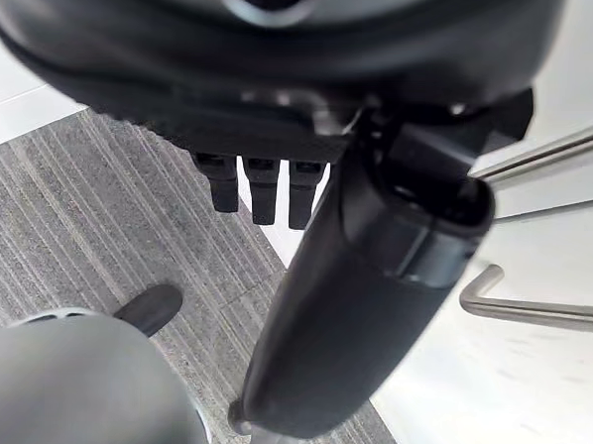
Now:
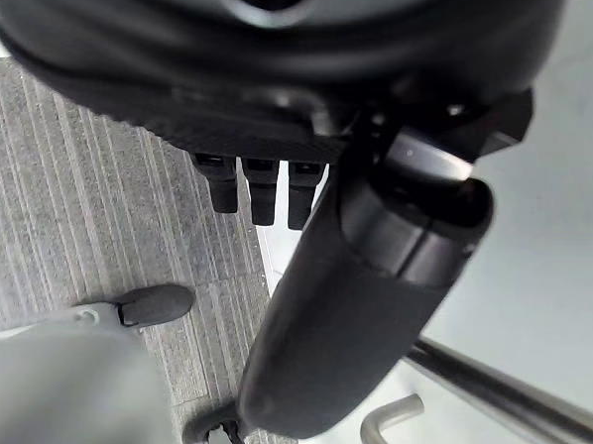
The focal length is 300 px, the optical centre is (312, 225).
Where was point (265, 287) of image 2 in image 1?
hidden
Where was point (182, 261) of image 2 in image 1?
[207, 284]
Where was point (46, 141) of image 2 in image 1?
[39, 222]
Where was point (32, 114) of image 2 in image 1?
[17, 202]
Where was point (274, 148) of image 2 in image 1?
on the gripper
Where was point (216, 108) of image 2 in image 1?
on the gripper
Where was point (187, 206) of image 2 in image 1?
[192, 233]
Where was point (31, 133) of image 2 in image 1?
[23, 220]
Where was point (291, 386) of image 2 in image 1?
on the gripper
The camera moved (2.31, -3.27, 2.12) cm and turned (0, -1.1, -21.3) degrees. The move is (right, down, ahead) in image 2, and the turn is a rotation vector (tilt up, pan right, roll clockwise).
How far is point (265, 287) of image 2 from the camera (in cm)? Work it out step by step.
In image 1: hidden, so can't triangulate
Depth ≈ 61.5 cm
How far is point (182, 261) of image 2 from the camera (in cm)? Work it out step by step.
In image 1: (207, 284)
Lens distortion: small
Without the rotation = (207, 284) rotated by (0, 1.1, 21.3) degrees = (199, 243)
Shift in y = 243 - 261 = -18 px
Pixels from centre = 243 - 225 = 18 px
Depth = (focal length * move down - pixels from centre * move ahead) / shift = (300 * (-3.27) - 18 * 2.12) / (-18) = (-981 - 38.16) / (-18) = -1019.16 / (-18) = 56.6 cm
